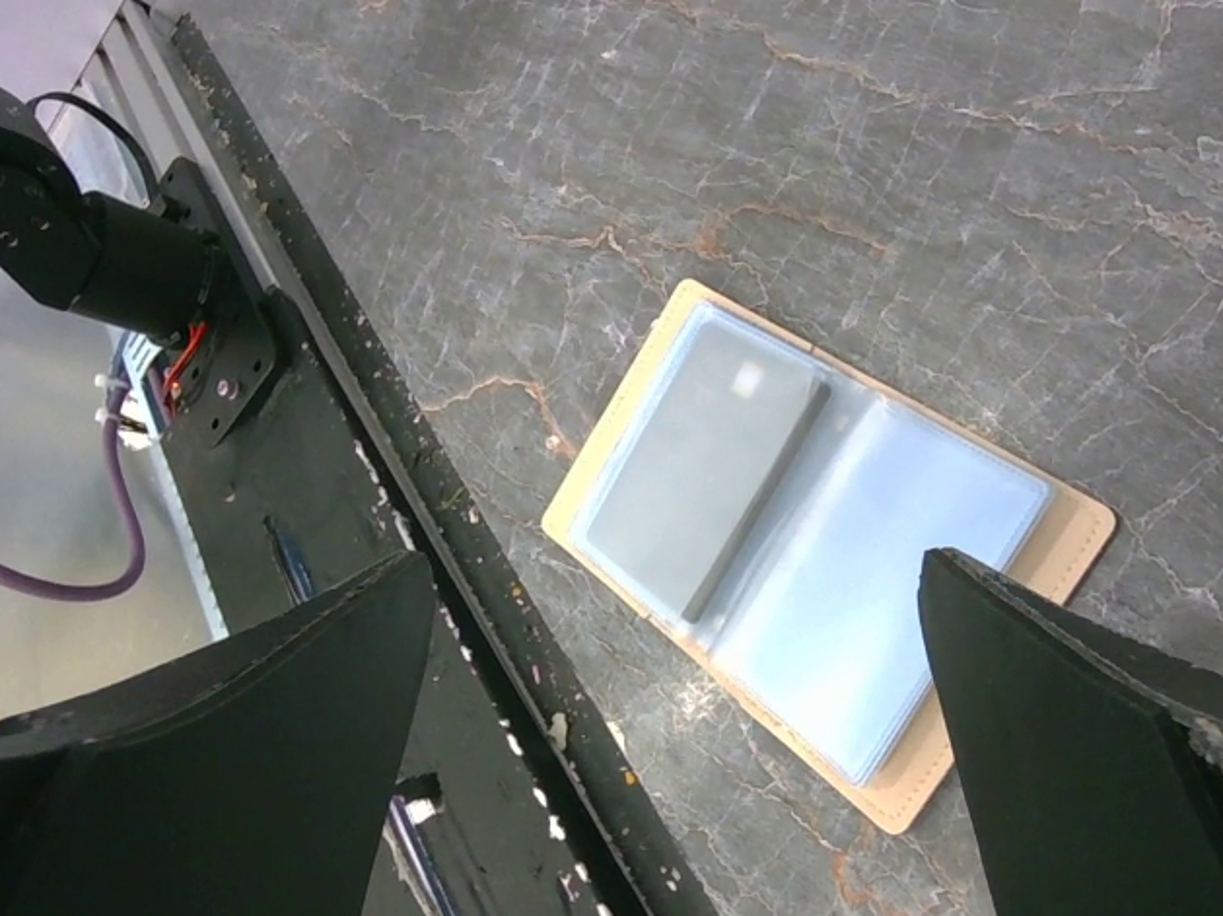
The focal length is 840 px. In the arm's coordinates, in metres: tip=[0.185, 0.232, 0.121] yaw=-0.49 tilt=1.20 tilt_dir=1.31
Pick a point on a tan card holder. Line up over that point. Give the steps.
Tan card holder: at (1072, 533)
Going straight down, the gripper lands at: (863, 609)
Error right in the picture ≈ 0.055 m
Error up in the picture ≈ 0.017 m
Picture right, in the arm's axes = (cos(yaw), sin(yaw)) = (cos(-0.49), sin(-0.49)) = (0.882, -0.471)
Picture up, in the arm's axes = (-sin(yaw), cos(yaw)) = (0.471, 0.882)
Move = error right × picture right + error up × picture up = 0.055 × (0.882, -0.471) + 0.017 × (0.471, 0.882) = (0.057, -0.011) m
Target = tip + move = (0.185, 0.232) + (0.057, -0.011) = (0.242, 0.221) m
Length of the move = √(0.057² + (-0.011)²) = 0.058 m
Lined up to begin with (within 0.02 m)? 0.058 ≥ 0.02, so no
